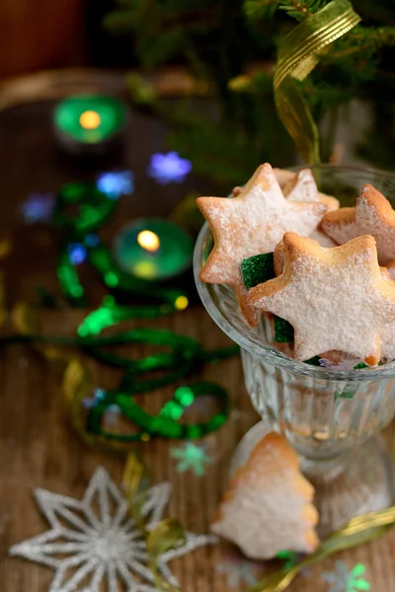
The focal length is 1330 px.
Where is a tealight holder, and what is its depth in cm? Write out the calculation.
Position in the image: (153, 249)
Edge pixels: (113, 247), (193, 252)
Size in the image = √((193 - 113)² + (252 - 247)²) = 80 px
Physical size ≈ 4.4 cm
Distance from the camera = focal length × physical size / size in the image = 1330 × 4.4 / 80 = 73.2 cm
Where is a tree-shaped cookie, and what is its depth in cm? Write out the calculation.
Position in the image: (269, 503)
Edge pixels: (265, 558), (274, 433)
Size in the image = √((274 - 265)² + (558 - 433)²) = 125 px
Physical size ≈ 5.6 cm
Distance from the camera = focal length × physical size / size in the image = 1330 × 5.6 / 125 = 59.6 cm
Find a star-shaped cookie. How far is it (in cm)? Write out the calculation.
Position in the image: (251, 227)
Edge pixels: (205, 280), (280, 189)
Size in the image = √((280 - 205)² + (280 - 189)²) = 118 px
Physical size ≈ 4.7 cm
Distance from the camera = focal length × physical size / size in the image = 1330 × 4.7 / 118 = 53.0 cm
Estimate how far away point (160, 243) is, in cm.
72.3
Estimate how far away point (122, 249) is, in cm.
72.8
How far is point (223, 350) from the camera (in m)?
0.69
